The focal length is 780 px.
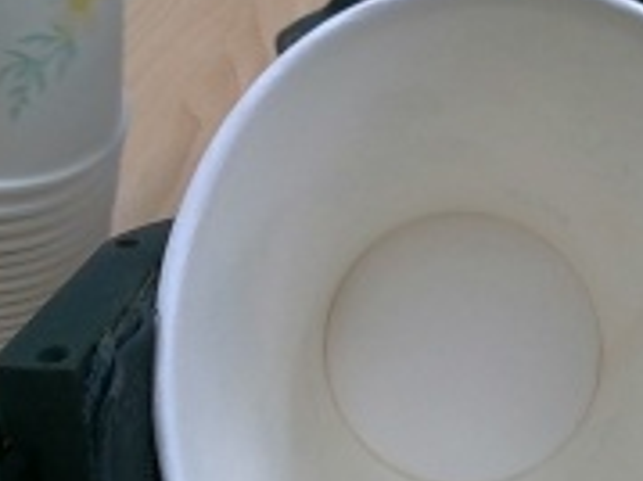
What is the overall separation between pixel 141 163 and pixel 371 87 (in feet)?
0.865

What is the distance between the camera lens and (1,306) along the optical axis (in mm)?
211

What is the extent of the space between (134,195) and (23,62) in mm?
167

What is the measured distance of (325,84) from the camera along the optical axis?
0.089 m

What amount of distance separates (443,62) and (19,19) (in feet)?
0.328

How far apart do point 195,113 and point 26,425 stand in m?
0.317

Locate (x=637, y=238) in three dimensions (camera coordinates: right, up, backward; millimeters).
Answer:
(43, 0, -103)

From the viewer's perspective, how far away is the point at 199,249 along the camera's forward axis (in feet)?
0.278

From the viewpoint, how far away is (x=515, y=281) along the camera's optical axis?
0.127 m

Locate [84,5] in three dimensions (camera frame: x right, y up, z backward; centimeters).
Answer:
(-4.8, 4.8, -16.5)

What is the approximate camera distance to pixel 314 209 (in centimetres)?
10.6

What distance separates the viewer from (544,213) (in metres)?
0.119

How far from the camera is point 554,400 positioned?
0.411 ft

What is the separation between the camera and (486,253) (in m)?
0.128

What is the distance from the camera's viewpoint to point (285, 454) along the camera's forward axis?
10.2cm

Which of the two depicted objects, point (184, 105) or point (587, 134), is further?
point (184, 105)

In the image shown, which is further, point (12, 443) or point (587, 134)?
point (587, 134)

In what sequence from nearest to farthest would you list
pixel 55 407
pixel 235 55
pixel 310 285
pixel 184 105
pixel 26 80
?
1. pixel 55 407
2. pixel 310 285
3. pixel 26 80
4. pixel 184 105
5. pixel 235 55

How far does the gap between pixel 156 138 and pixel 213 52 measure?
0.257 feet

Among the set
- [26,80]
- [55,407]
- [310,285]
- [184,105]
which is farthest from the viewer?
[184,105]

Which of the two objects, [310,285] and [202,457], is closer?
[202,457]

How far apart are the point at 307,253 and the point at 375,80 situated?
0.030 metres

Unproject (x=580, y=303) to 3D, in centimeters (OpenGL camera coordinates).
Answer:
(4.2, -1.0, -12.4)
